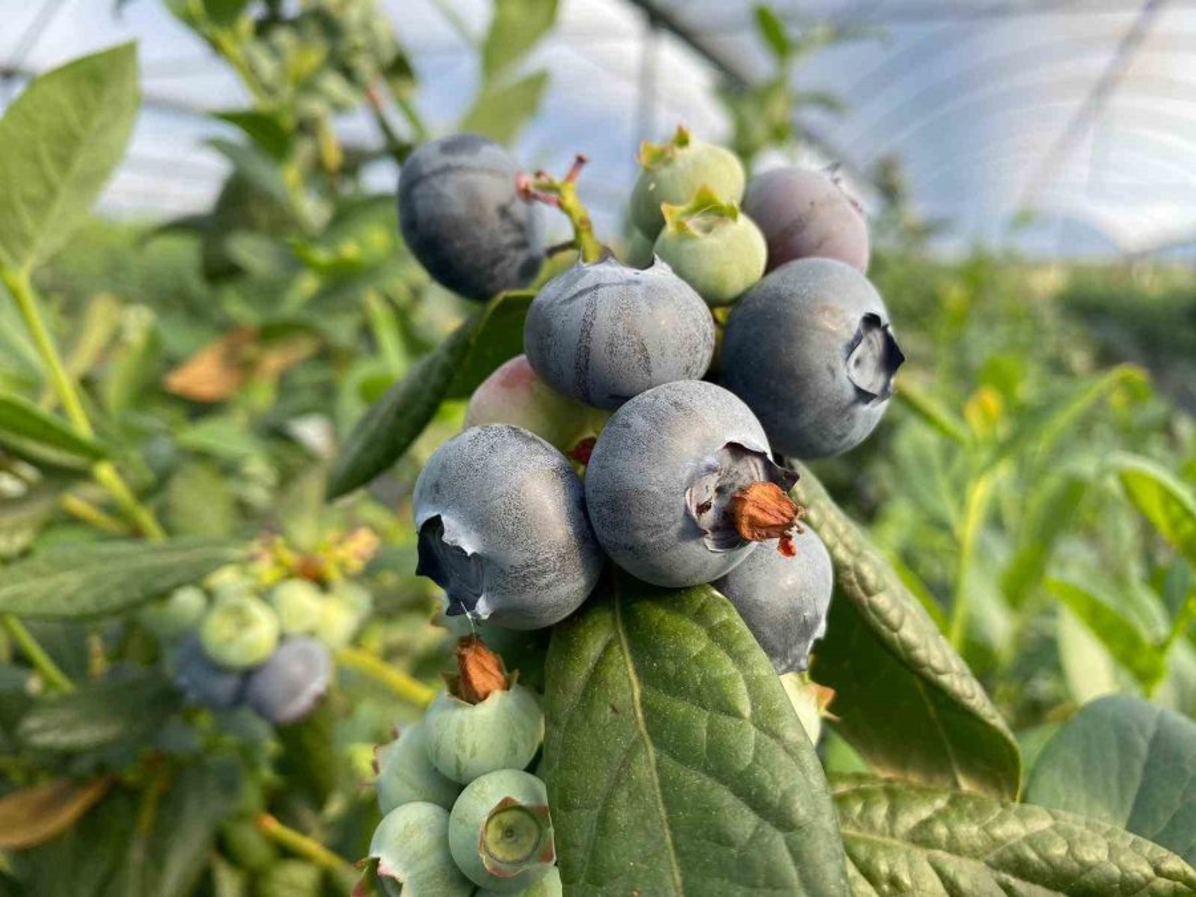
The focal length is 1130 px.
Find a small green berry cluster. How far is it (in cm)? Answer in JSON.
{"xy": [257, 637], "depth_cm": 17.5}
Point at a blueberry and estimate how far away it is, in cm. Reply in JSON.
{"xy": [685, 484], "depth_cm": 9.3}
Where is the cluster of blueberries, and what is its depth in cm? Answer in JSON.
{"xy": [650, 388], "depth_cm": 10.1}
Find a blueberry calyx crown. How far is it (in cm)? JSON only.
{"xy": [743, 500], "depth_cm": 9.3}
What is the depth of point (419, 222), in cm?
12.7
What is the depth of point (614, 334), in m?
0.099
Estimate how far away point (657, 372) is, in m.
0.101
